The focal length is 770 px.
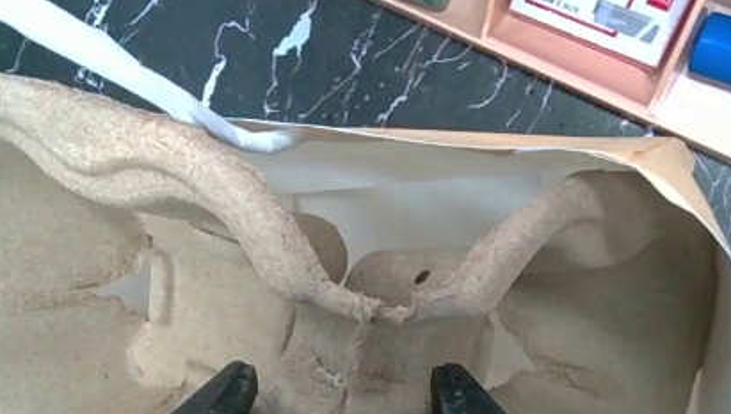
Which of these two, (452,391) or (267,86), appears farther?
(267,86)

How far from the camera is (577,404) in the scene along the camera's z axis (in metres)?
0.171

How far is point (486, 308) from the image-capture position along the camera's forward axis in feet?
0.397

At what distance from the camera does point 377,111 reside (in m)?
0.416

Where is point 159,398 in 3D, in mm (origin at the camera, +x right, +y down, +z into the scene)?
(-49, 46, 181)

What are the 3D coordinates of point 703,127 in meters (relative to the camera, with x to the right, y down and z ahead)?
(0.153, -0.036, 0.351)

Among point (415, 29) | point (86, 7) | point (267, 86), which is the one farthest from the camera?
point (86, 7)

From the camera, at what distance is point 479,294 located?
0.393ft

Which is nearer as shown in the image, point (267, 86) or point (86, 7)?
point (267, 86)

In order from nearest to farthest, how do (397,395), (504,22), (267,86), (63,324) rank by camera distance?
(397,395), (63,324), (504,22), (267,86)

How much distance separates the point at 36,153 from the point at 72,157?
0.011 metres

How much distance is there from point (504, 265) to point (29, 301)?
0.107 m

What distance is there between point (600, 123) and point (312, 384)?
0.287 meters

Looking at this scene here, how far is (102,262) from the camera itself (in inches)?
6.87

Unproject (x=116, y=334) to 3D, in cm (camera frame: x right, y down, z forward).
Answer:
(-5.8, 3.0, 18.0)

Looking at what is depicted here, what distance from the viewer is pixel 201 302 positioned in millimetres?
175

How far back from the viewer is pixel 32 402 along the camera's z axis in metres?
0.170

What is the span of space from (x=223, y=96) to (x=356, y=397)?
352 mm

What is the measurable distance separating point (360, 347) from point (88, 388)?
0.086 m

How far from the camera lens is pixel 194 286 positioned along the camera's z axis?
17.5 centimetres

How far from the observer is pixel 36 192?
16.1cm

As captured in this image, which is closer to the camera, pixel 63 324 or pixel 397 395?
pixel 397 395
